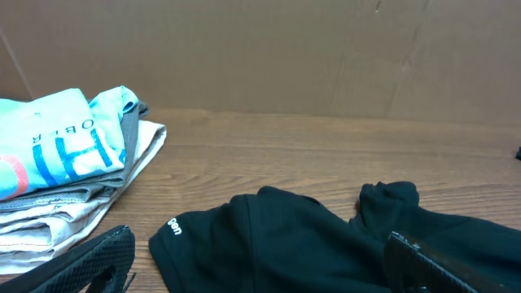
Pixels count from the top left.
Question: How far left/right must the TCP travel to sit in line with the white logo @ column 173, row 226? Answer in a sentence.
Answer: Centering the tool tip on the white logo @ column 173, row 226 calls for a sideways translation of 9.1 cm to the left.

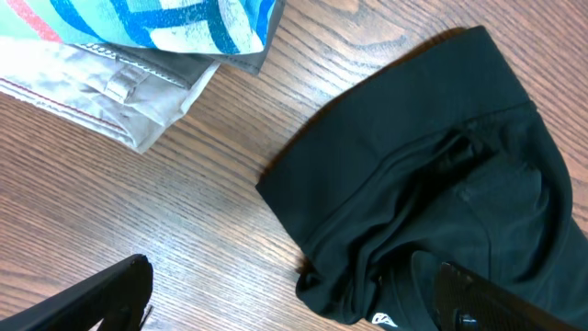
Question: How far left/right must the TCP travel to sit in line with the blue striped cloth @ column 175, row 22? Answer in a sentence.
Answer: Centering the tool tip on the blue striped cloth @ column 175, row 22 calls for a sideways translation of 4.4 cm to the left.

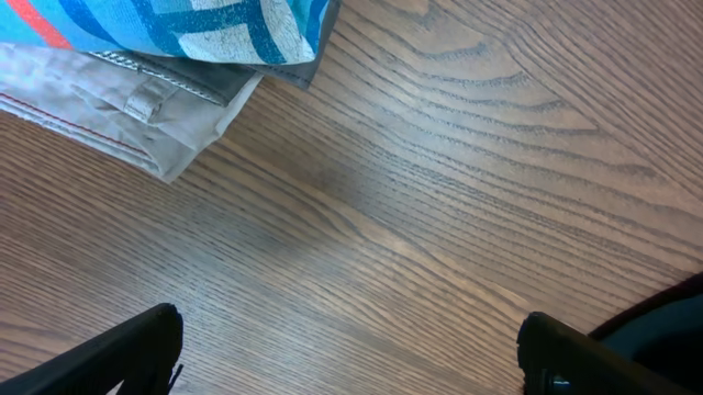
Question: How far left/right must the TCP travel to sit in line with the beige garment @ column 121, row 104? Answer in a sentence.
Answer: Centering the tool tip on the beige garment @ column 121, row 104 calls for a sideways translation of 10.3 cm to the left.

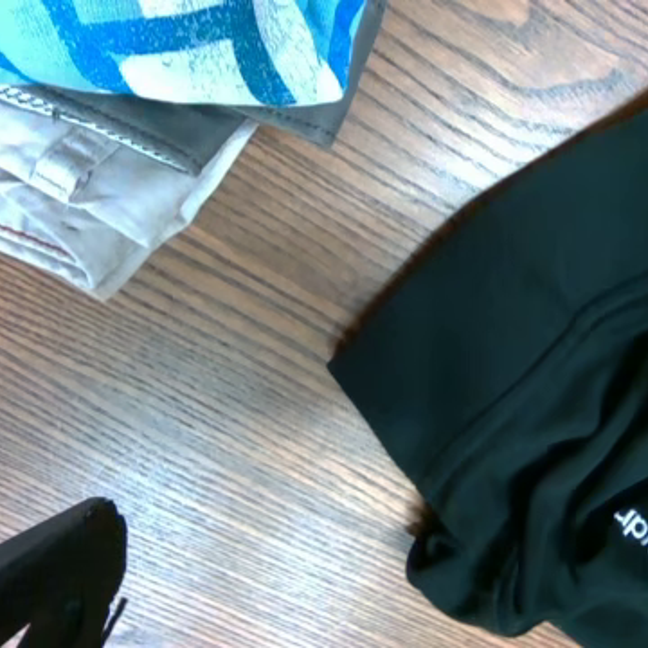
Question: How far left/right must the TCP travel to sit in line with the pale cloth @ column 42, row 162? Answer in a sentence.
Answer: Centering the tool tip on the pale cloth @ column 42, row 162 calls for a sideways translation of 9.5 cm to the left.

